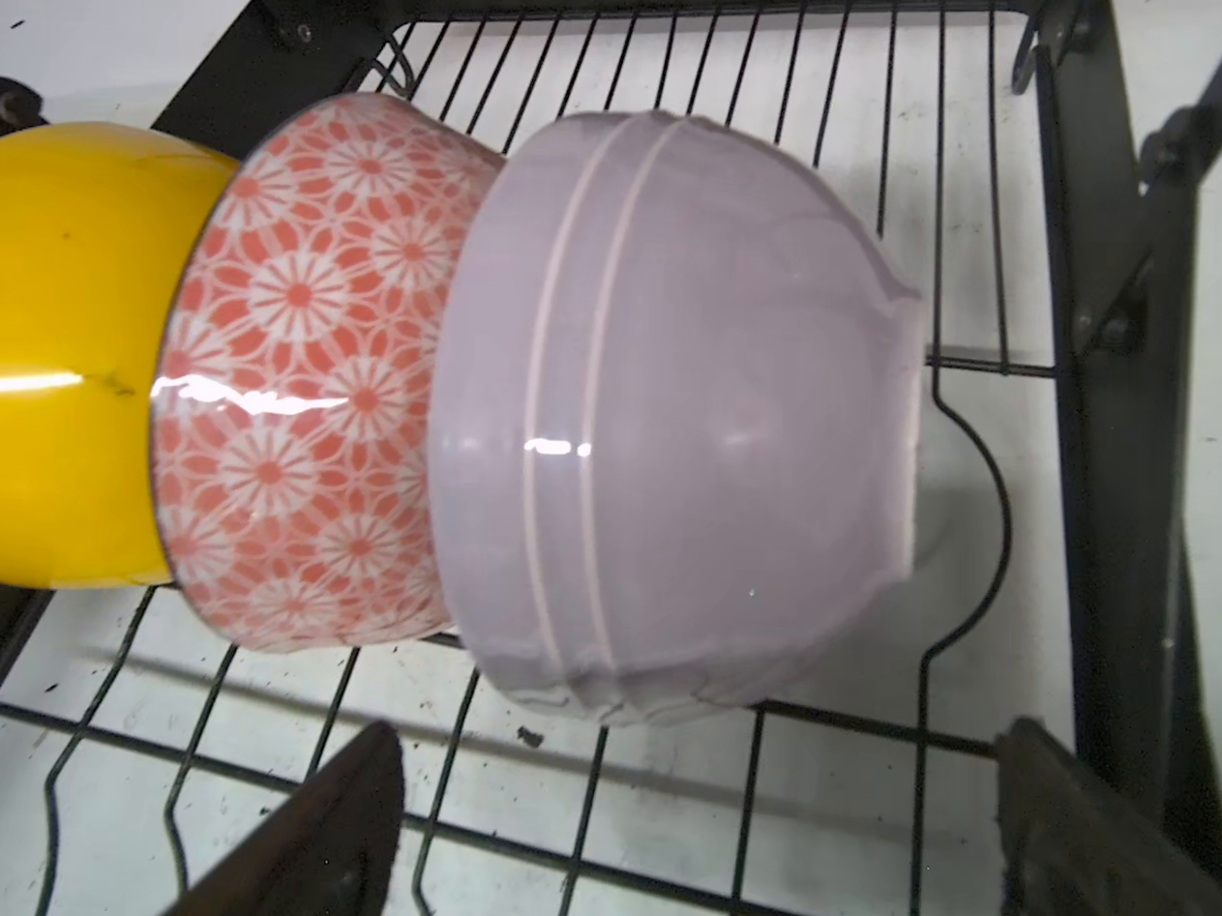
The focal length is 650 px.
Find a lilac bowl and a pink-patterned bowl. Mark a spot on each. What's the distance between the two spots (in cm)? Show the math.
Lilac bowl: at (681, 362), depth ≈ 8.8 cm
Pink-patterned bowl: at (294, 370), depth ≈ 10.1 cm
Gap in the image plane ≈ 6.0 cm
Depth gap = 10.1 − 8.8 = 1.3 cm
Distance = √(gap in the image plane² + depth gap²) = √(6.0² + 1.3²) = 6.1 cm
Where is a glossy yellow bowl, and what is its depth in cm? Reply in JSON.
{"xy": [11, 294], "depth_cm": 12.3}
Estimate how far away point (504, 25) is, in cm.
30.1
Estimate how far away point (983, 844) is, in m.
0.151
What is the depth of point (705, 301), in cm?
9.0
